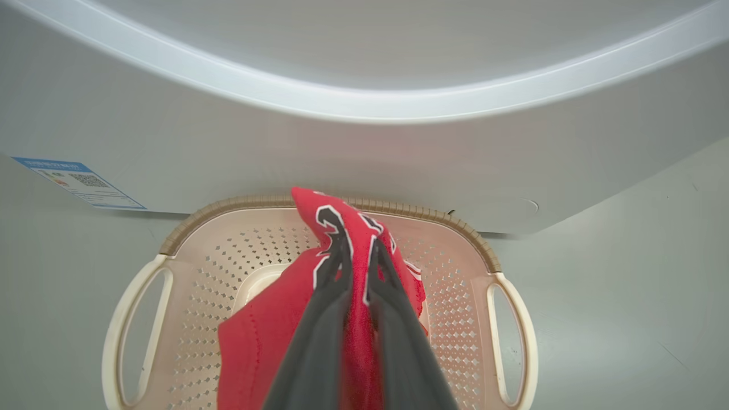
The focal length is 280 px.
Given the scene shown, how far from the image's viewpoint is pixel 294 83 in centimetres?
16.3

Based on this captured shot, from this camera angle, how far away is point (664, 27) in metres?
0.12

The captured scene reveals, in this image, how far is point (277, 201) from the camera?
0.25m

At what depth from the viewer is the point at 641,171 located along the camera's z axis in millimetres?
221

